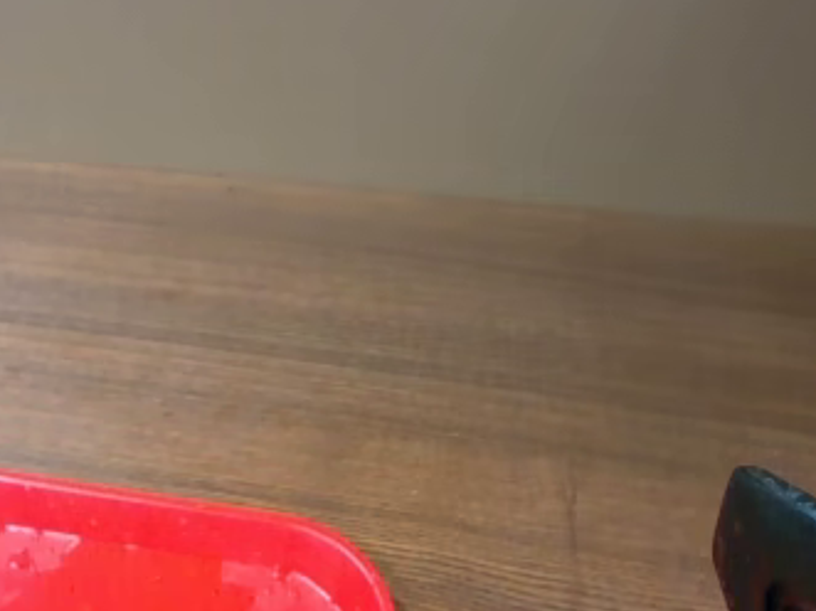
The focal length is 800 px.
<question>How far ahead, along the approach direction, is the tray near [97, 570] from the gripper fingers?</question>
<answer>~0.142 m.</answer>
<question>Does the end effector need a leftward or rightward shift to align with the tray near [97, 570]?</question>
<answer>Left.</answer>
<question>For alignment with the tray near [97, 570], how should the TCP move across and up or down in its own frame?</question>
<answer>Left by 0.089 m, then down by 0.175 m.</answer>
